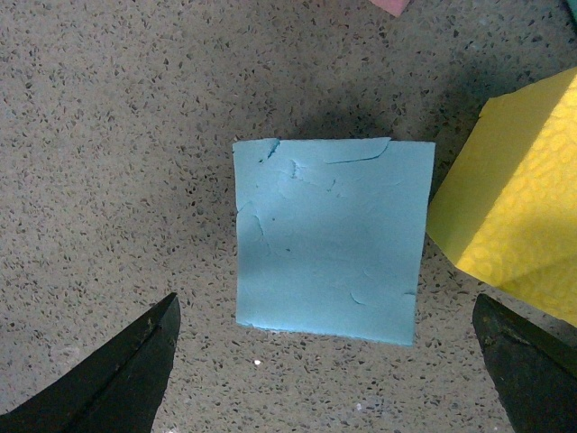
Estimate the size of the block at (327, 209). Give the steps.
Real span ≈ 5.6 cm
Edge pixels: (313, 332), (335, 140)
Span in the image = √((335 - 313)² + (332 - 140)²) = 193 px
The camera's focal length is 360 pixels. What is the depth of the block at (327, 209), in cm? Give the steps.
Distance from the camera = focal length × real span / span in the image = 360 × 5.6 / 193 = 10.4 cm
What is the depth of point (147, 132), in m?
0.17
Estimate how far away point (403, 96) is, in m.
0.15
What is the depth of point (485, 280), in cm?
9.1
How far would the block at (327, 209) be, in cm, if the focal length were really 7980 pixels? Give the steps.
Distance from the camera = focal length × real span / span in the image = 7980 × 5.6 / 193 = 231.5 cm
